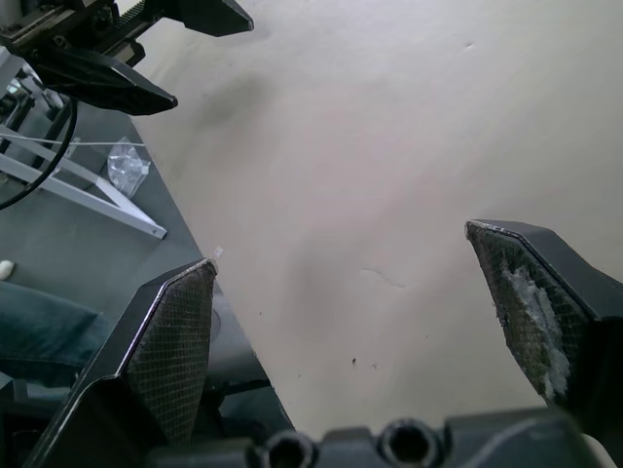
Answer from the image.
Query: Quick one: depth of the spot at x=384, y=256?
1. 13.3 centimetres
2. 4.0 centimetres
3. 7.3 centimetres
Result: 1. 13.3 centimetres
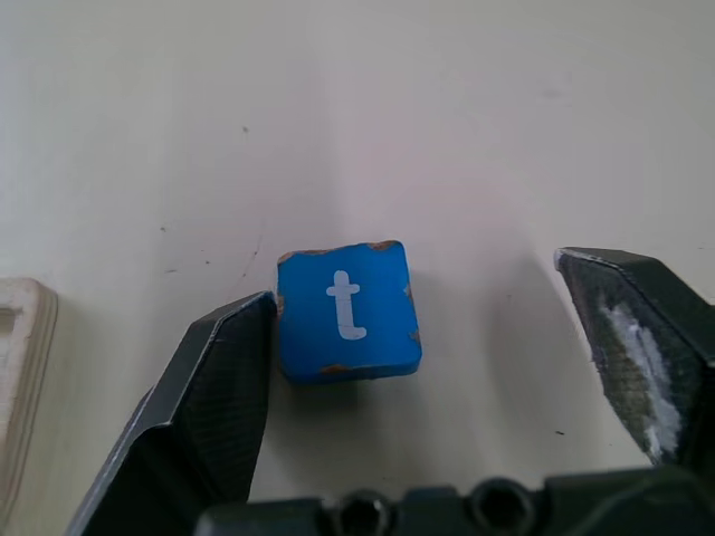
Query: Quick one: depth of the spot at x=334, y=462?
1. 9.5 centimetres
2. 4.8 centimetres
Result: 1. 9.5 centimetres
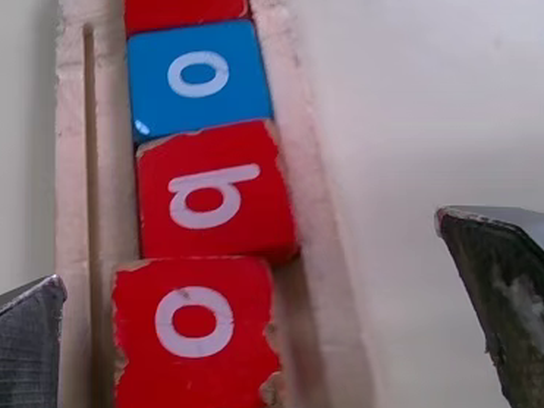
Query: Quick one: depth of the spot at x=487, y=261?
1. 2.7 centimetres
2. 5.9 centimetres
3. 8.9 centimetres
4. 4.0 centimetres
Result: 3. 8.9 centimetres
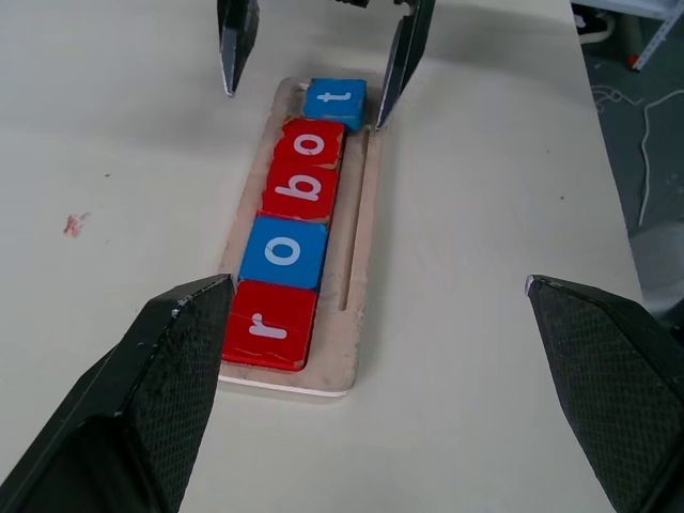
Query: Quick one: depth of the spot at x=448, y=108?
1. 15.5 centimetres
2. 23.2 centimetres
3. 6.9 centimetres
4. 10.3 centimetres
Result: 2. 23.2 centimetres
